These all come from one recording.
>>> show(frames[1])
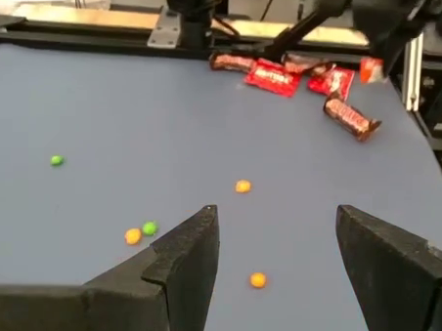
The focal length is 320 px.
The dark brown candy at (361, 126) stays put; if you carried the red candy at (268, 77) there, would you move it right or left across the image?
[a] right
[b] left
a
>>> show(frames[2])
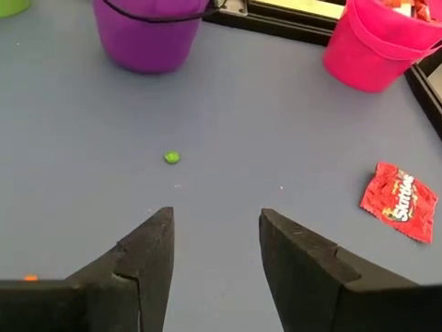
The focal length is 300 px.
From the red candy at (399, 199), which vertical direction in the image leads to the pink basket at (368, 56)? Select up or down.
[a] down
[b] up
b
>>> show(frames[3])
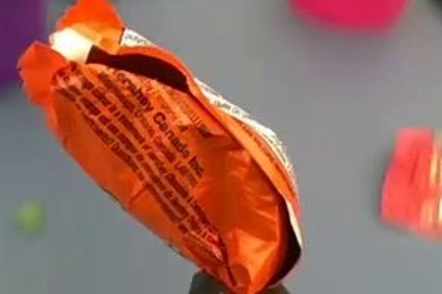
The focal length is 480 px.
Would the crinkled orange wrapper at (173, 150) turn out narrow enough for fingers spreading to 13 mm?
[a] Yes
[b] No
b
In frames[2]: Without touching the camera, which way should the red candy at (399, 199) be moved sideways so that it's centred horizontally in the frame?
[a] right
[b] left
b
